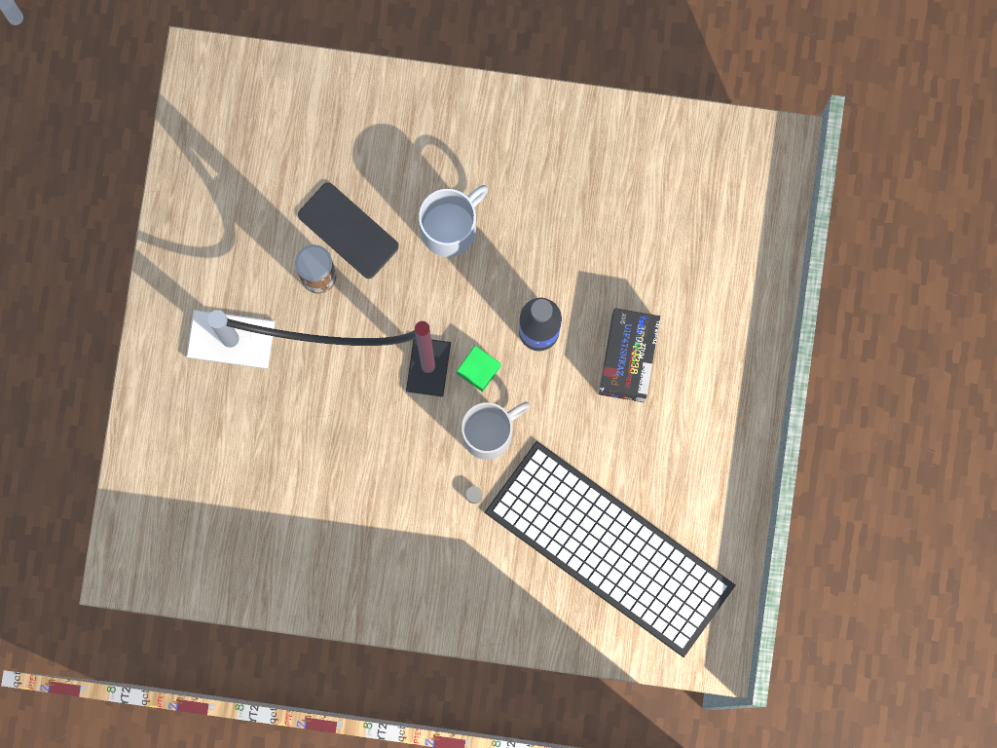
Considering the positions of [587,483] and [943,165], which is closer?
[587,483]

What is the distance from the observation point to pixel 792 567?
210.41 inches

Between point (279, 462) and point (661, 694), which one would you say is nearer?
point (279, 462)

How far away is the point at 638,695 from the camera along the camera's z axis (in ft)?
17.447

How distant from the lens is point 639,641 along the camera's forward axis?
4.427m

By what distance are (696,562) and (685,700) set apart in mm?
940

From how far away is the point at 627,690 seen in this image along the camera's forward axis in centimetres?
531.9

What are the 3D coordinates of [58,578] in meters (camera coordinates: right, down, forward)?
(-0.770, 0.357, 5.337)

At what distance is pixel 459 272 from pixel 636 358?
300mm

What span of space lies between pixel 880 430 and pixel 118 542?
60.97 inches

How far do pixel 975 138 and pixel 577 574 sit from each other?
4.711ft

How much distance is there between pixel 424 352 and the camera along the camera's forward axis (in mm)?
4202

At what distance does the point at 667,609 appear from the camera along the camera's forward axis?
14.486ft

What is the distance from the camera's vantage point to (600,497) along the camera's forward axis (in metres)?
4.433

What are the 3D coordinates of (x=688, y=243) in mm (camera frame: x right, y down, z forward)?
(281, -193, 4494)

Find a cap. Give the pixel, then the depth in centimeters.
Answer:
(473, 495), 442.4 centimeters

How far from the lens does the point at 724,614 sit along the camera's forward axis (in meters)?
4.432

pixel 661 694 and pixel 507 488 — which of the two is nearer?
pixel 507 488

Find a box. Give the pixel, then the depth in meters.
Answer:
[629,355], 4.401 meters
